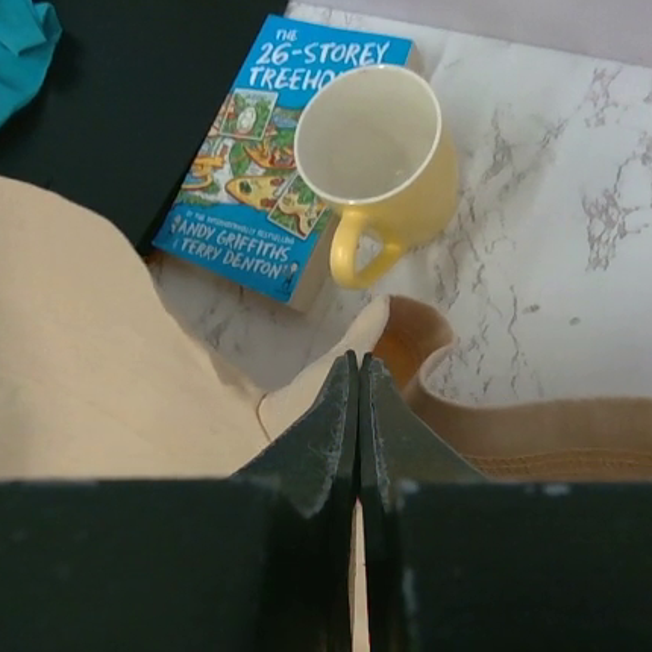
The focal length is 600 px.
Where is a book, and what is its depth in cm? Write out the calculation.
Location: (244, 219)
Opposite edges: (231, 279), (340, 29)
Apparent span = √((340 - 231)² + (279 - 29)²) = 273 px
Actual span ≈ 19.6 cm
Distance from the camera = focal length · actual span / apparent span = 600 · 19.6 / 273 = 43.1 cm
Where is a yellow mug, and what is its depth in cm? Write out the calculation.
Location: (373, 144)
Opposite edges: (347, 73), (406, 250)
Apparent span = √((406 - 347)² + (250 - 73)²) = 187 px
Actual span ≈ 11.0 cm
Distance from the camera = focal length · actual span / apparent span = 600 · 11.0 / 187 = 35.3 cm
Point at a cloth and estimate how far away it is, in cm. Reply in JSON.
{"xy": [49, 387], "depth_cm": 43.2}
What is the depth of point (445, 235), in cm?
38.9
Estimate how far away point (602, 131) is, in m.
0.374
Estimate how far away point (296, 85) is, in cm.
42.7
